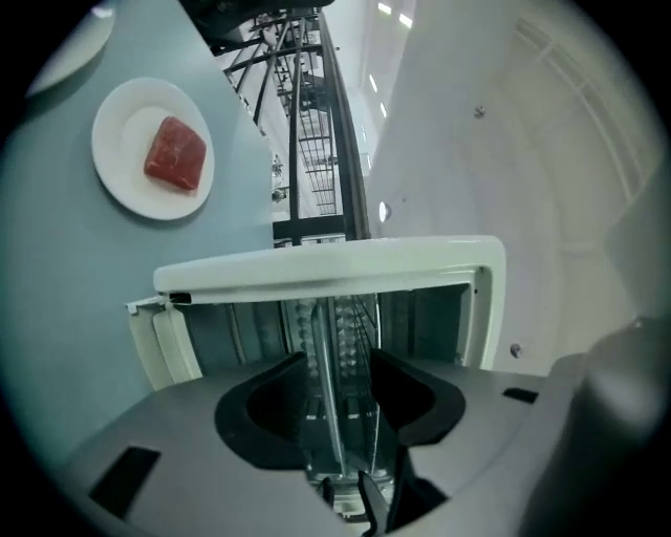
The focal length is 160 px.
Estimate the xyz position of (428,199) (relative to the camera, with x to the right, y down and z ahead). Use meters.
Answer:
(2.091, -1.718, 3.228)

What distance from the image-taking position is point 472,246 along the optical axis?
7.2 cm

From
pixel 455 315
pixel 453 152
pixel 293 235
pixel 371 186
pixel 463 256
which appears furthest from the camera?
pixel 371 186

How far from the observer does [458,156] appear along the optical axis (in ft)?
6.912

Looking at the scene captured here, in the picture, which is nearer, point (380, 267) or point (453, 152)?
point (380, 267)

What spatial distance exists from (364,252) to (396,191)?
4716mm

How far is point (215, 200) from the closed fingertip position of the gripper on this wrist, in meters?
0.235

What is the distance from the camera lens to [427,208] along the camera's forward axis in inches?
132.49

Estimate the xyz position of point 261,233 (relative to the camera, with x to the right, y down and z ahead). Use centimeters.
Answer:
(-16.5, -8.6, 31.6)

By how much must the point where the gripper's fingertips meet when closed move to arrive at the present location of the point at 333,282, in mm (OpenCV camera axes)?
(-10, -49, -32)

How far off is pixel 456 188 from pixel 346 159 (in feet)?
10.838

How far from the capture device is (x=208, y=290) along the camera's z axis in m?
0.077

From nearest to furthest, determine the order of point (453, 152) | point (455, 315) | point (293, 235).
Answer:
point (455, 315) < point (293, 235) < point (453, 152)

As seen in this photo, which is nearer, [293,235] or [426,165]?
[293,235]

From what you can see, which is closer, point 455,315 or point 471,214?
point 455,315

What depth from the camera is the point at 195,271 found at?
0.245 ft

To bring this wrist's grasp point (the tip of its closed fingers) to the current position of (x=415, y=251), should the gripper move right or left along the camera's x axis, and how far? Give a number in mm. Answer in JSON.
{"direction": "right", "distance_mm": 30}

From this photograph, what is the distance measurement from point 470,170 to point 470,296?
138.77 inches

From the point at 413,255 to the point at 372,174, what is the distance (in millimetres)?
5163

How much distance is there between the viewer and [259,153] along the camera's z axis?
0.951 ft

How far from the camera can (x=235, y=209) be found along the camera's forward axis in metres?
0.216

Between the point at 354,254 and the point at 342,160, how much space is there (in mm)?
549

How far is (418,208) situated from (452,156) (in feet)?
4.939

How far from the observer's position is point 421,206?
11.450ft

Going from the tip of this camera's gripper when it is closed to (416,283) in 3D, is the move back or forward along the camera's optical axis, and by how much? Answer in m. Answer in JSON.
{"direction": "back", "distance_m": 0.030}

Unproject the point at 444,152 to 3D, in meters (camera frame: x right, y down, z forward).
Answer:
(2.041, -2.344, 2.298)

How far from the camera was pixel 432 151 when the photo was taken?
2.462 m
